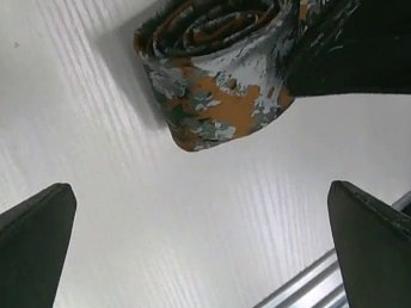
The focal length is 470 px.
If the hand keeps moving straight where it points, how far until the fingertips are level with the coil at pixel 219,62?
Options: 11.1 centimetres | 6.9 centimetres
6.9 centimetres
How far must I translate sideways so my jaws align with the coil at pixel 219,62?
right: 0.9 centimetres
